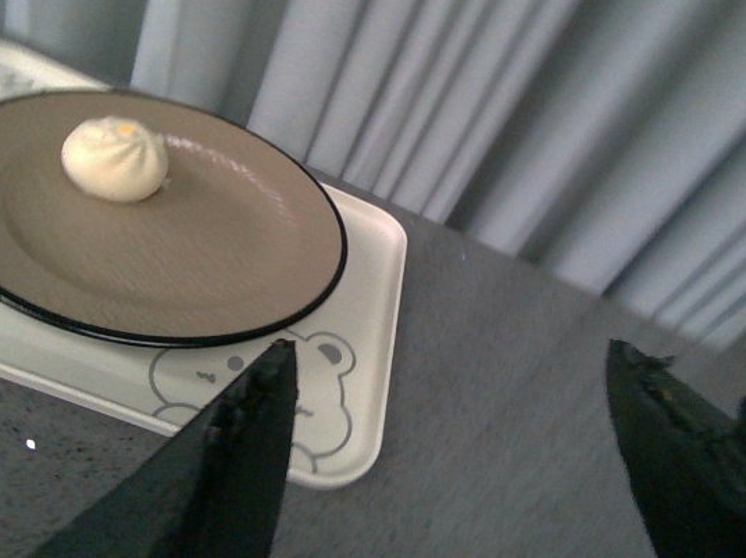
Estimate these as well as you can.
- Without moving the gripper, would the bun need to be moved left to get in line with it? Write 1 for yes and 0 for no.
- 0
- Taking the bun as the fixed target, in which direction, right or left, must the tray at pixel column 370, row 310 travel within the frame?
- left
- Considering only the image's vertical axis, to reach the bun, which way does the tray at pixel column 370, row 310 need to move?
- up
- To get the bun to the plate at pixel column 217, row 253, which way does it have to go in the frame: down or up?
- down
